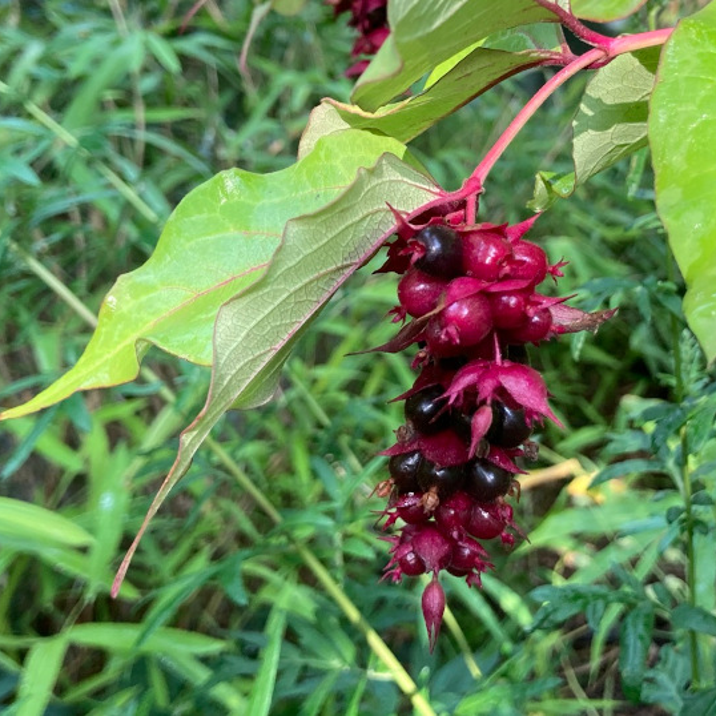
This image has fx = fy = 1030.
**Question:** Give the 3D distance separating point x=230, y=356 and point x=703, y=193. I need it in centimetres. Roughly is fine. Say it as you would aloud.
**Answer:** Eight centimetres

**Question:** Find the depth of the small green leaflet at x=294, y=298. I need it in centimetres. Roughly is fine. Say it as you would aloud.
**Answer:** Eighteen centimetres

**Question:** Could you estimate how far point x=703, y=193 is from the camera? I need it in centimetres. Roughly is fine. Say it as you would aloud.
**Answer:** Sixteen centimetres

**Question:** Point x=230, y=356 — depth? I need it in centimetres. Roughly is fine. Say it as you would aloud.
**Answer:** Seventeen centimetres

